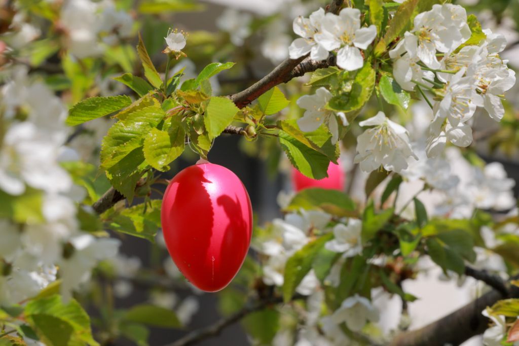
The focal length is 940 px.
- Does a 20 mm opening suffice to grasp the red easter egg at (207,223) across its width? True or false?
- false
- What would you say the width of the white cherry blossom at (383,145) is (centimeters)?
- 2.9 cm
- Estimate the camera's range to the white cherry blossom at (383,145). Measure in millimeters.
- 416 mm
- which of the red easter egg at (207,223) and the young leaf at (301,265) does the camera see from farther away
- the young leaf
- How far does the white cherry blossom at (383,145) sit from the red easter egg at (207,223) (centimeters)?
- 8.6 cm
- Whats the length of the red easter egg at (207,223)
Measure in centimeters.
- 5.8 cm
